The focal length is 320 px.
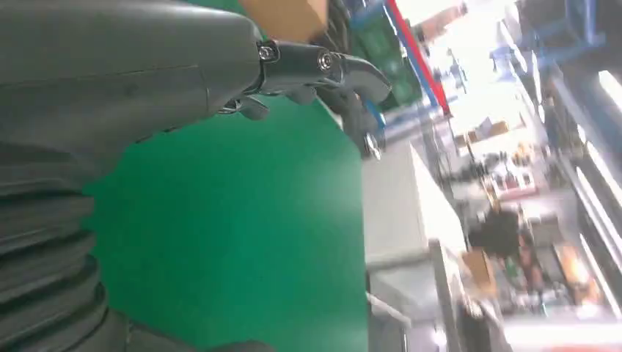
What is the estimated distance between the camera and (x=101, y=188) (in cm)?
27.8
